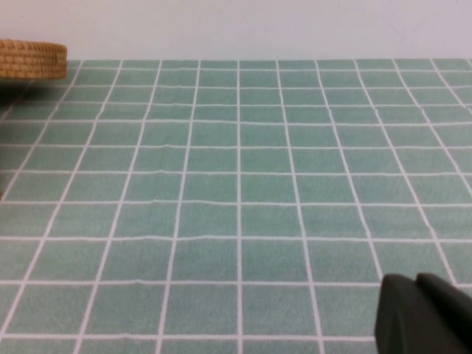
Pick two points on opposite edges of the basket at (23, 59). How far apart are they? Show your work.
Real span: about 3.1 cm
Opposite edges: (33, 42), (33, 78)
Span in pixels = 78 - 42 = 36 px
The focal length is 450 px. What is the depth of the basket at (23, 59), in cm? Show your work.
Depth = focal length * real span / span in pixels = 450 * 3.1 / 36 = 38.8 cm
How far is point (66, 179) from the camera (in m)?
0.387
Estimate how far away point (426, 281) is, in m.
0.109
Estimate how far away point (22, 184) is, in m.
0.380
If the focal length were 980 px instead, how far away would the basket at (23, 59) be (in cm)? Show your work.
Depth = focal length * real span / span in pixels = 980 * 3.1 / 36 = 84.4 cm
